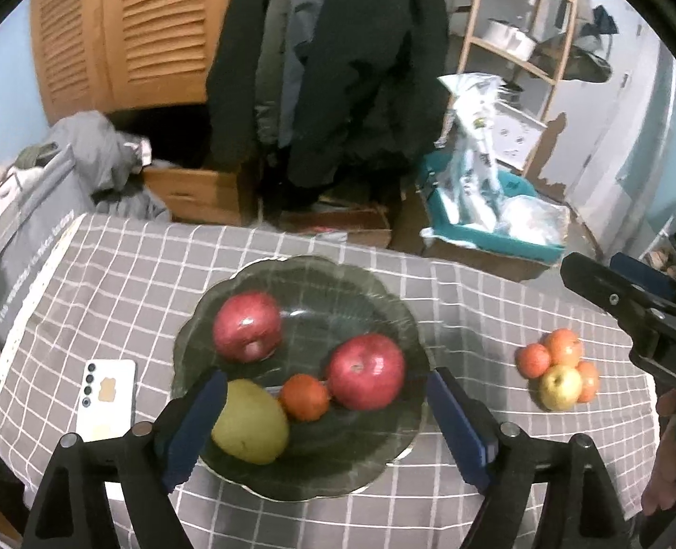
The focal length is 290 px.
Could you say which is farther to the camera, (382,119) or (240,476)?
(382,119)

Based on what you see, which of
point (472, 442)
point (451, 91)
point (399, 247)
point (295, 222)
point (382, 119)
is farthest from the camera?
point (295, 222)

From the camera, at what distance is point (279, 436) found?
0.202 meters

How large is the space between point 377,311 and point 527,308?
25.3cm

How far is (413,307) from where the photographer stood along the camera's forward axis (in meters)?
0.338

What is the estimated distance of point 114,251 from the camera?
0.323m

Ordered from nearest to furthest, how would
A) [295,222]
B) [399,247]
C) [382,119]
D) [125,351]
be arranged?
[125,351]
[382,119]
[399,247]
[295,222]

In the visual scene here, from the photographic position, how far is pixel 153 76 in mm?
464

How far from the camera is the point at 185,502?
0.174m

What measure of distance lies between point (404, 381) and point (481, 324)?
155 mm

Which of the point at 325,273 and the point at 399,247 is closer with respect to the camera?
the point at 325,273

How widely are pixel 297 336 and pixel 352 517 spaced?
7.87 inches

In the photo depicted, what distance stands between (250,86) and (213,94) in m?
0.084

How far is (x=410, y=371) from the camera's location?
0.841ft

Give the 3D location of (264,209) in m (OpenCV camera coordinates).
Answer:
(-0.229, -0.204, 0.873)

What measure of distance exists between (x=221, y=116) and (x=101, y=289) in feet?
1.303

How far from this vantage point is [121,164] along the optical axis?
0.529 meters

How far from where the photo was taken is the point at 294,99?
1.456 ft

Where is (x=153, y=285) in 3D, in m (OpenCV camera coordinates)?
(-0.235, 0.011, 0.316)

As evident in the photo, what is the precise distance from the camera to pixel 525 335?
350 millimetres

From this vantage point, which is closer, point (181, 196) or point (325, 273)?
point (325, 273)

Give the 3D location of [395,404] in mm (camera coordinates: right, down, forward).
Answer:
(55, 120, 246)

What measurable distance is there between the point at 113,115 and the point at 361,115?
715 mm
